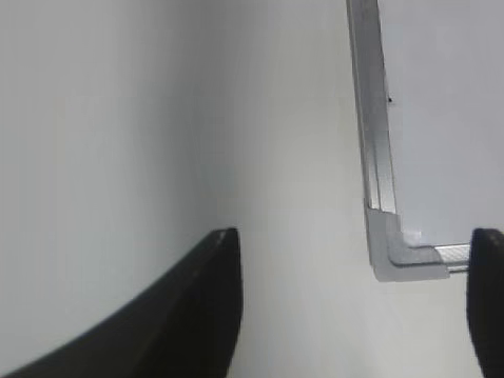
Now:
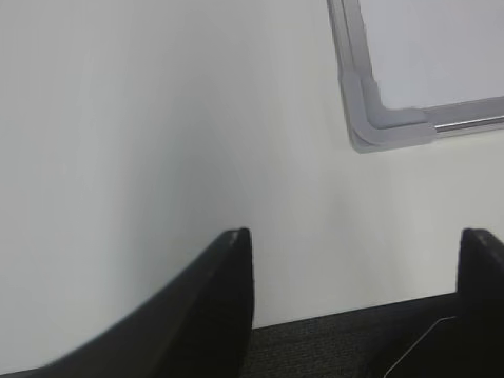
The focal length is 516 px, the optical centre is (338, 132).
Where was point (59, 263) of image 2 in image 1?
hidden
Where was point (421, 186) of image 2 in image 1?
[431, 321]
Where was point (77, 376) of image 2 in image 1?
on the gripper
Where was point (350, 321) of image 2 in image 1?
out of view
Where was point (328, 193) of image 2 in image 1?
[348, 320]
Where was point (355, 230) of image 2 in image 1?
[370, 355]
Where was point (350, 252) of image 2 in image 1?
[364, 374]
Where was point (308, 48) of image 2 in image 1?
[338, 179]
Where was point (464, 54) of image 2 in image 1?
[483, 198]
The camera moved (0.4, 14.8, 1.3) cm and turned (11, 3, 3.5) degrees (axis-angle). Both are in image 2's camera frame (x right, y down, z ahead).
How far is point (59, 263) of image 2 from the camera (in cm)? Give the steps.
In image 1: hidden, so can't triangulate
Depth by eye ≈ 28.1 cm
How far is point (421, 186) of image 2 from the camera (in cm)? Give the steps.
In image 1: (431, 321)
Lens distortion: small
With the camera's turn undone = (431, 321) rotated by (-11, -3, -3.5) degrees = (426, 435)
Shift in y = 435 − 186 = 249 px
Pixels from centre = 435 − 132 = 303 px
Depth = (focal length × move down − pixels from centre × move ahead) / shift = (516 × 14.8 − 303 × 1.3) / 249 = (7636.8 − 393.9) / 249 = 7242.9 / 249 = 29.1 cm
